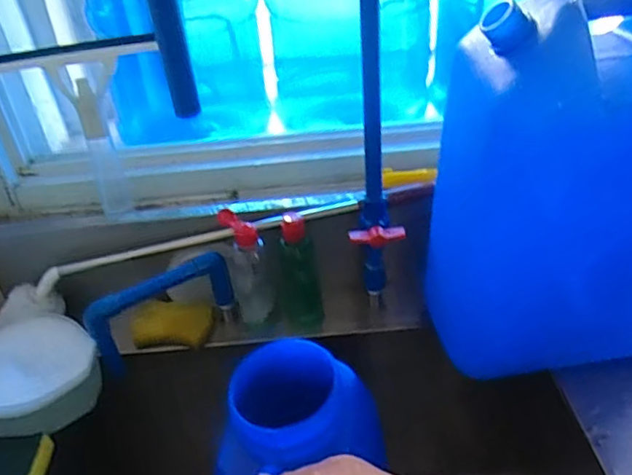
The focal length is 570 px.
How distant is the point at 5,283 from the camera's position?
76.8 centimetres

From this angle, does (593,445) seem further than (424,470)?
No

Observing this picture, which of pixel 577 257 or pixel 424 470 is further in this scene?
pixel 424 470

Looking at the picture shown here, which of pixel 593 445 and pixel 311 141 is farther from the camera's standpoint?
pixel 311 141

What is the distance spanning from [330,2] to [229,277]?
1.509ft

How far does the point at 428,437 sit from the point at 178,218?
680 millimetres

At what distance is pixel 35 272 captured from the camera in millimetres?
749

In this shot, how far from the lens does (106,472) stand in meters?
0.88

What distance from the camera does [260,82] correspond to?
3.130 ft

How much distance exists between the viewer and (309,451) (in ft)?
1.75

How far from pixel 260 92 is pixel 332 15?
17.6 centimetres

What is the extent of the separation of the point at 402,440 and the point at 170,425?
46.3 cm

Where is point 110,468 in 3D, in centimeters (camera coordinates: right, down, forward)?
(-32.0, 36.0, 88.0)

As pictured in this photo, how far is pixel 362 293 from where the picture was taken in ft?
2.60

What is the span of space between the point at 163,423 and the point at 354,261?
43.6cm

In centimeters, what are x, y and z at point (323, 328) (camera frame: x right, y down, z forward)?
(1.1, 12.8, 80.0)

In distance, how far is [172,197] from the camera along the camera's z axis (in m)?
0.80

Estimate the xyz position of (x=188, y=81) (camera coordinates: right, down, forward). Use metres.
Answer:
(-0.091, -0.111, 0.403)

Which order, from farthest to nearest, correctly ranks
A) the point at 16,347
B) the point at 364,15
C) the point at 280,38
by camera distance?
the point at 280,38
the point at 16,347
the point at 364,15

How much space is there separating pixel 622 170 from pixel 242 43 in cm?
62.4

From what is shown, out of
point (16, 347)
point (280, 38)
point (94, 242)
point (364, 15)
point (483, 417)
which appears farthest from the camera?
point (483, 417)

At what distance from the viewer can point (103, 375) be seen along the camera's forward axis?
0.72m

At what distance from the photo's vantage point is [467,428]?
1.05m
